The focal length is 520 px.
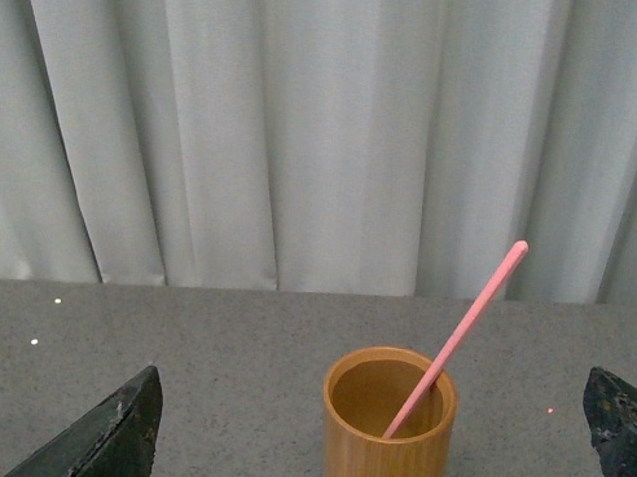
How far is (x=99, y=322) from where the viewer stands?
1.909 ft

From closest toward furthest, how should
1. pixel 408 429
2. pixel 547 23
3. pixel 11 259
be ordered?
pixel 408 429, pixel 547 23, pixel 11 259

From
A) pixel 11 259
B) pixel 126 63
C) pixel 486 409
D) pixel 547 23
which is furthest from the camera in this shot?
pixel 11 259

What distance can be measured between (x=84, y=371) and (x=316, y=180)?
315 mm

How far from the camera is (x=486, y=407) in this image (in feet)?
1.527

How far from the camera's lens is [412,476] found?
0.291 m

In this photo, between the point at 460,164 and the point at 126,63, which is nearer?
the point at 126,63

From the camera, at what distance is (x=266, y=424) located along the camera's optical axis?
17.65 inches

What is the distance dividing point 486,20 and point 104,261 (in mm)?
507

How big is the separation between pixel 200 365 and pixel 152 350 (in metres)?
0.060

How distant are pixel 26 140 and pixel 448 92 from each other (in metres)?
0.460

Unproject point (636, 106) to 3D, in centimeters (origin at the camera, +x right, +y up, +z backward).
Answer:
(32.5, 13.5, -52.8)

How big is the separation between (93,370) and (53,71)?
0.300 metres

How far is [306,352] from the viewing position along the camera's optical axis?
1.757ft

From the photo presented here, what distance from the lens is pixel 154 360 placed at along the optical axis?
0.525m

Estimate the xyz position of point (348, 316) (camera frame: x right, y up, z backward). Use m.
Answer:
(0.035, -0.090, -0.591)

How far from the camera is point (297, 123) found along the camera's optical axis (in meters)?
0.563

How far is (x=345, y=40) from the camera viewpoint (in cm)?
50.7

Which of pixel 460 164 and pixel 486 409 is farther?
pixel 460 164

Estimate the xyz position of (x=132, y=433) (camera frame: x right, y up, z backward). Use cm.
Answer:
(-3.1, -3.3, -8.4)

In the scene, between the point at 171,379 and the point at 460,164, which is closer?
the point at 171,379

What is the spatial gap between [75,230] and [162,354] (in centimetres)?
20.5

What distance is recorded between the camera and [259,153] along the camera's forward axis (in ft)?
1.838
